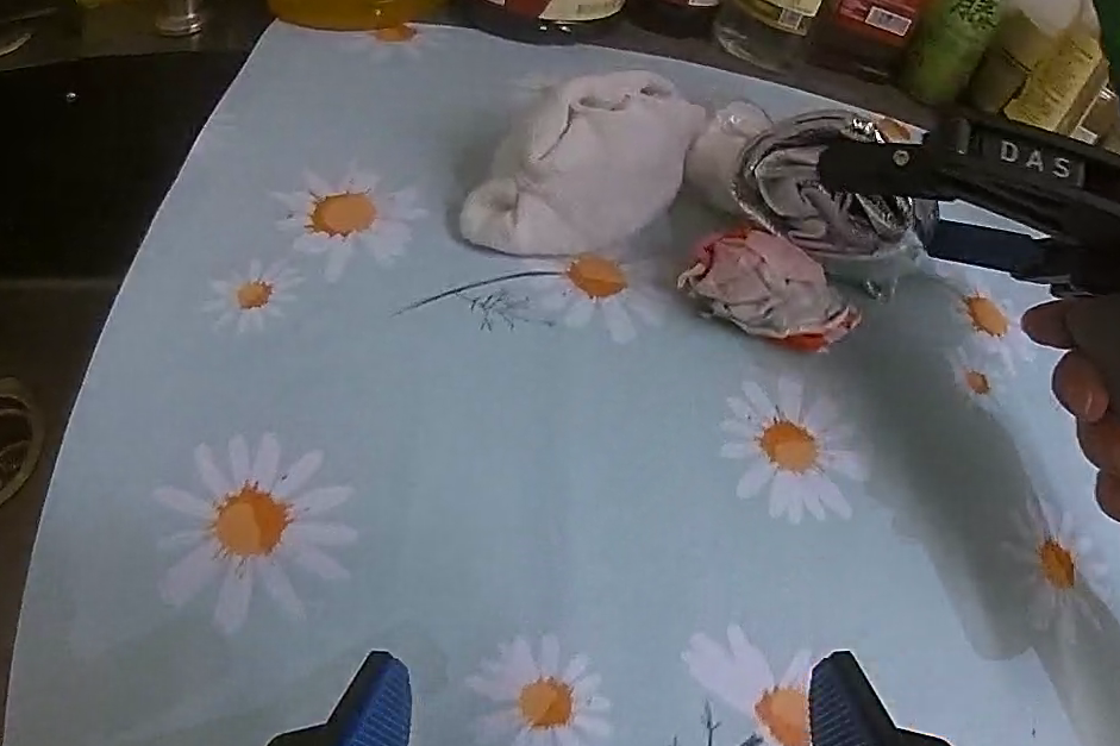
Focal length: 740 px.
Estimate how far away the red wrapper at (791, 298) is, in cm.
27.4
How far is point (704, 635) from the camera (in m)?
0.220
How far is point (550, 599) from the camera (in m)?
0.214
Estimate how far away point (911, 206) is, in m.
0.248
